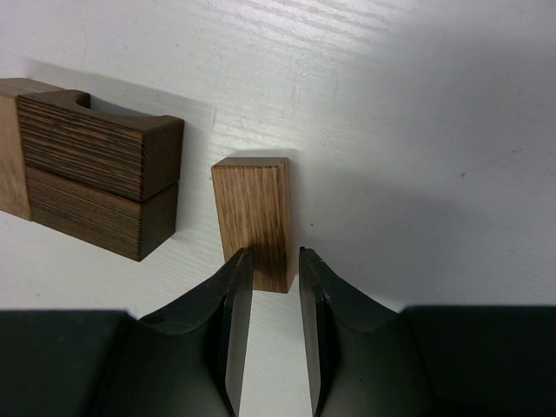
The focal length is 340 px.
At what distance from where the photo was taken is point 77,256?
207mm

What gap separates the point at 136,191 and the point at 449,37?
0.13 metres

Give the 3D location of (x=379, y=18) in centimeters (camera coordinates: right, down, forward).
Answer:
(3.6, -6.5, 11.7)

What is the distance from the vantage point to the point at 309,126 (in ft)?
0.45

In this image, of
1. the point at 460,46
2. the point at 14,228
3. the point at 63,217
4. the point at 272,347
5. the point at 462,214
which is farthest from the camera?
the point at 14,228

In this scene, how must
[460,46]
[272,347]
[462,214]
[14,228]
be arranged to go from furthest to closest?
[14,228]
[272,347]
[462,214]
[460,46]

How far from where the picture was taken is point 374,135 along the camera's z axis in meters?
0.13

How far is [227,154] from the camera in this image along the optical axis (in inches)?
6.01

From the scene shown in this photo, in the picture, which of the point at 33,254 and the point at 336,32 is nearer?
the point at 336,32

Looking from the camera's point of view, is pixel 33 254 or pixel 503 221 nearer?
pixel 503 221

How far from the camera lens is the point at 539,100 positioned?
0.369 feet

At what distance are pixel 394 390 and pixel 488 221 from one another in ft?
0.39

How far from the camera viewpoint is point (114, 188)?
0.14 m

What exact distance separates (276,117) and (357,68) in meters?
0.04

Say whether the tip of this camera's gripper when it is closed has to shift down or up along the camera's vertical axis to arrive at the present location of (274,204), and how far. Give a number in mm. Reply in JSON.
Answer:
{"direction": "up", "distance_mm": 22}

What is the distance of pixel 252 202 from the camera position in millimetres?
137

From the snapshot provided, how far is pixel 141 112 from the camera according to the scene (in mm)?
157

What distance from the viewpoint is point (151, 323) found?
2.85 inches

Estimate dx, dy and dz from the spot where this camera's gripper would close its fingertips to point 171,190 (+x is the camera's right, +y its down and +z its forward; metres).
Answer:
(-0.048, -0.028, 0.011)

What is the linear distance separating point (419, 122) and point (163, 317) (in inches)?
4.25

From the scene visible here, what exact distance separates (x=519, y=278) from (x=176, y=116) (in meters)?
0.16

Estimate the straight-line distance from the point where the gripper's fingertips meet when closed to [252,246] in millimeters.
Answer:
11

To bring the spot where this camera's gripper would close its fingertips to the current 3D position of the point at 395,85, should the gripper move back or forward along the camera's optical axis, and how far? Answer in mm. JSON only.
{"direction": "back", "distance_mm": 26}

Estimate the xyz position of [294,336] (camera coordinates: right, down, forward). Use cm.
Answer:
(1.1, 6.9, 18.2)

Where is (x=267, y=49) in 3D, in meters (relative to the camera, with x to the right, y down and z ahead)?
(-0.003, -0.061, 0.131)

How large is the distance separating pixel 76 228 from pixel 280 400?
0.15 m

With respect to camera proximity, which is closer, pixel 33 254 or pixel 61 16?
pixel 61 16
